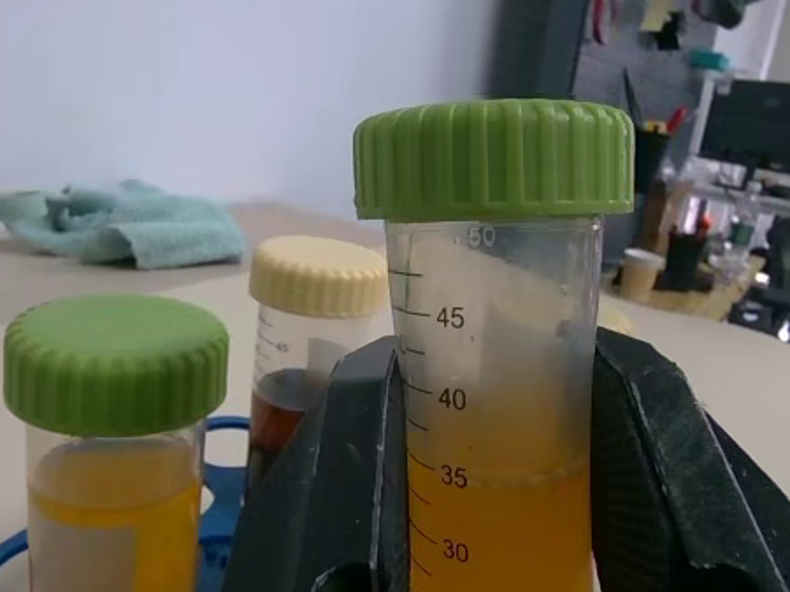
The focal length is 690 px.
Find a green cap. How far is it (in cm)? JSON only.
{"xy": [100, 366], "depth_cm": 10.5}
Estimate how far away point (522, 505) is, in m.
0.08
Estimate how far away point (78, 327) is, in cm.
11.3
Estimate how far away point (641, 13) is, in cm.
120.8
